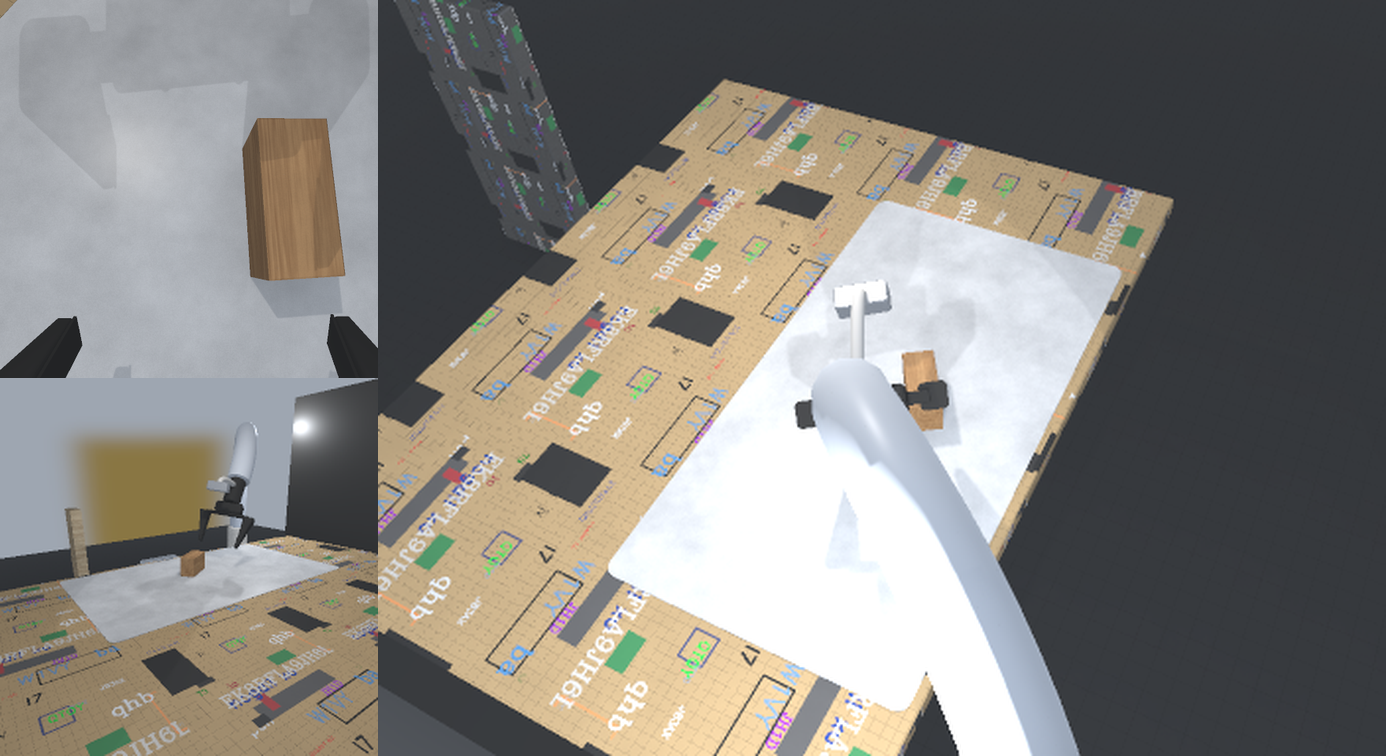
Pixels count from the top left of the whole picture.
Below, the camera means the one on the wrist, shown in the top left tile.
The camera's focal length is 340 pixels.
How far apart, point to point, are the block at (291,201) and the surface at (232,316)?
85 millimeters or so.
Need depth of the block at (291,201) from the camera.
It's about 168 millimeters away.
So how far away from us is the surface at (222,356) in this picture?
Looks like 201 millimeters.
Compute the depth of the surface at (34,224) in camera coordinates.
Approximately 217 millimeters.
